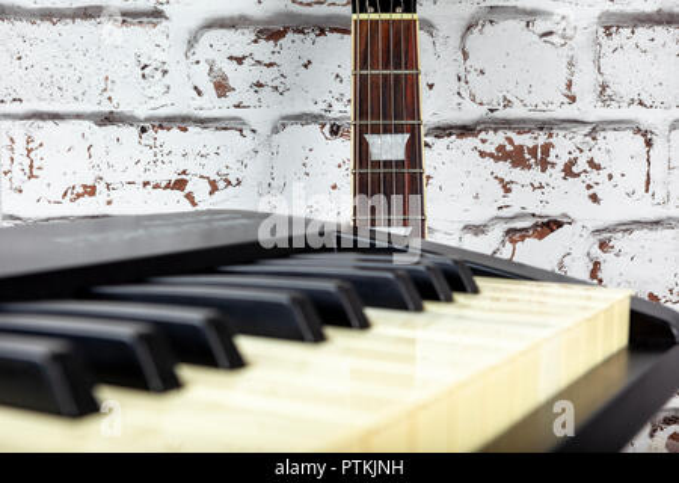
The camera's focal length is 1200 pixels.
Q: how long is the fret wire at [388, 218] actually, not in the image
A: Approx. 47 millimetres.
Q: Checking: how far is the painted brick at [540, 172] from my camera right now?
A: Approx. 888 millimetres.
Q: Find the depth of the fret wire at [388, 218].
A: Approx. 763 millimetres.
